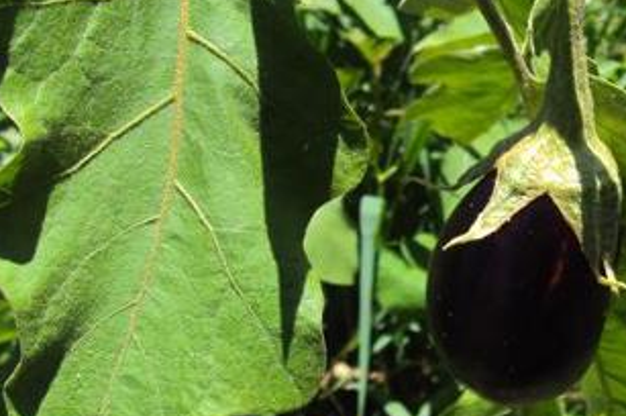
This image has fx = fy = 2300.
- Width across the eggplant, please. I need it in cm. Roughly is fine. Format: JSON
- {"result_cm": 5}
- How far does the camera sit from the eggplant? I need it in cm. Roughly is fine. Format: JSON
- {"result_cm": 61}
